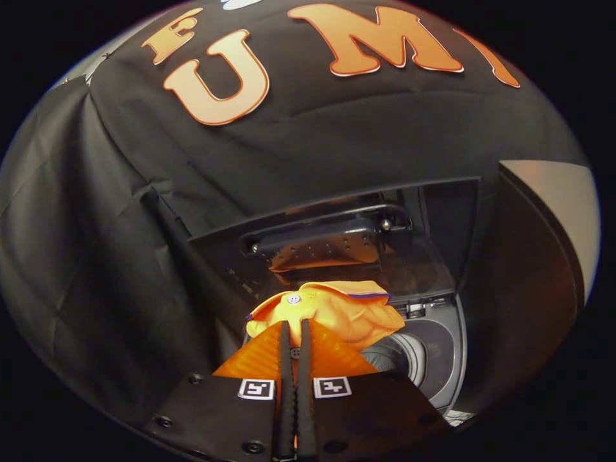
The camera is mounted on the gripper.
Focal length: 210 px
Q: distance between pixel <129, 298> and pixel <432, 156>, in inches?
42.4

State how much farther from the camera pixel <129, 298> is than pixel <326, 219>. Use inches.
11.3

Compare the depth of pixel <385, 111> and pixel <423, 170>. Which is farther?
pixel <423, 170>

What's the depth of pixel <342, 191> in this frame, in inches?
23.9

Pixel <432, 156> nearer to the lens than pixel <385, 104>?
No.

